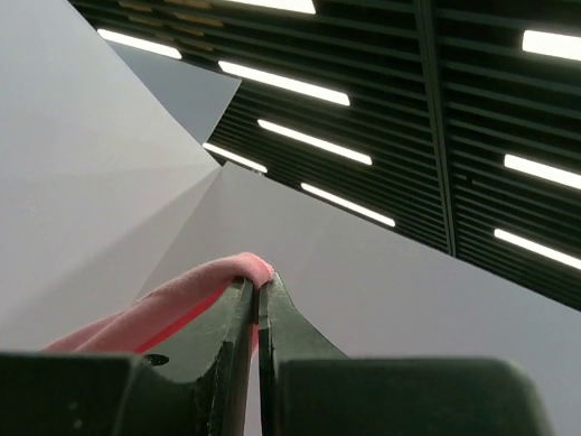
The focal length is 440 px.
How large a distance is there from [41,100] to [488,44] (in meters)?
2.063

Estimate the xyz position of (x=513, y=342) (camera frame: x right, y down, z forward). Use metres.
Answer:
(0.445, 0.248, 0.875)

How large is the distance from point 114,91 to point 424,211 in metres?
3.425

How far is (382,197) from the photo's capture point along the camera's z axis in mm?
4197

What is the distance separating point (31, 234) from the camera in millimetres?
941

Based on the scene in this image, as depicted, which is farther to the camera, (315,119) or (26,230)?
(315,119)

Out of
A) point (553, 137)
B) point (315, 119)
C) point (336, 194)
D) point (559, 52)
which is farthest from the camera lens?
point (336, 194)

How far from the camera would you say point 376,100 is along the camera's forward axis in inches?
119.12

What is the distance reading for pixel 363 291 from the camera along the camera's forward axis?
1029 mm

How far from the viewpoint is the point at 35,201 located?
0.925 meters

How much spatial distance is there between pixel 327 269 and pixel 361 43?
198.6 cm

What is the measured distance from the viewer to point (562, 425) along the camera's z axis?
2.583ft

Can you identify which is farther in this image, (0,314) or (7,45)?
(0,314)

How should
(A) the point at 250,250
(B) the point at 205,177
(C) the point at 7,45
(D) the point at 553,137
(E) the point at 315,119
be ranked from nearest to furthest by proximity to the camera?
(C) the point at 7,45
(A) the point at 250,250
(B) the point at 205,177
(D) the point at 553,137
(E) the point at 315,119

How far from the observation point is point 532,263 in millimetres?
3723

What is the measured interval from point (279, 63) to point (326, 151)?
38.33 inches

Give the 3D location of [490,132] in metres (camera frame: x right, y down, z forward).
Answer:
(1.192, -0.505, 2.648)

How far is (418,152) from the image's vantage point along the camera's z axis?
130.68 inches

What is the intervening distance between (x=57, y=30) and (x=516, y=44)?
80.65 inches

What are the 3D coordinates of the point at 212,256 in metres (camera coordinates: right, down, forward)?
(-0.219, 0.107, 1.218)

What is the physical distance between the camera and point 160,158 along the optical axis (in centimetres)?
116.2

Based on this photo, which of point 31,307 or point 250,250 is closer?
point 31,307

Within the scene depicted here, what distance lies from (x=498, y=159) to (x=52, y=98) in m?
2.740
